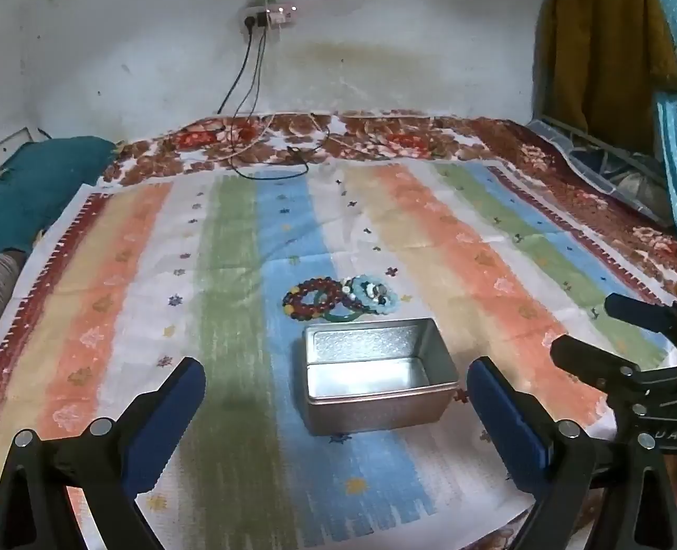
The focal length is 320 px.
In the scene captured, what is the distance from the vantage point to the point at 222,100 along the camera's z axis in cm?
93.3

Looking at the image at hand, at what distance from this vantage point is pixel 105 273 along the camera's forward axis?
18.13 inches

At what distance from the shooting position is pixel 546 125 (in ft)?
3.594

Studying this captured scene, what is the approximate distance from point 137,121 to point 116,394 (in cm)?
100.6

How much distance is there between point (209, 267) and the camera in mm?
495

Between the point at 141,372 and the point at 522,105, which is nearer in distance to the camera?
the point at 141,372

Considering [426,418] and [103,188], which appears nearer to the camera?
[426,418]

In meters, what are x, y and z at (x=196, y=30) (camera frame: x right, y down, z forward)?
(-0.462, -0.795, 0.750)

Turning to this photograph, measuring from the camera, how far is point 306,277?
0.487 meters

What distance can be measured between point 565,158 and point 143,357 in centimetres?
145.5

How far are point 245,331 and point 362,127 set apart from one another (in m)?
0.850

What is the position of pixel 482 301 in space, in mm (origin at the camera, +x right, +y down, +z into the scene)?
(220, 41, 460)

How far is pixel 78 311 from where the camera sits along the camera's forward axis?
38.7 cm

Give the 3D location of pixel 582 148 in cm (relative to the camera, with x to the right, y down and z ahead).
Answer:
(99.7, -51.2, 96.3)

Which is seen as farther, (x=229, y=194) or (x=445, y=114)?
(x=445, y=114)

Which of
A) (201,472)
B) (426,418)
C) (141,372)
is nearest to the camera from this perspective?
(201,472)

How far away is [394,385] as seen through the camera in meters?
0.343

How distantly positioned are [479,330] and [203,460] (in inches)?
14.75

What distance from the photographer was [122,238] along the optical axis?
547mm

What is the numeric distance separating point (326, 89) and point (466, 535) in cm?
119.4

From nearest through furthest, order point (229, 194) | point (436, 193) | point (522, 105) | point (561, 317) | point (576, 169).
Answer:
point (561, 317) → point (229, 194) → point (436, 193) → point (576, 169) → point (522, 105)

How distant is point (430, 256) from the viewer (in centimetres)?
54.1

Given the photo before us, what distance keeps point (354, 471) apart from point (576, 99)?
143.4 cm
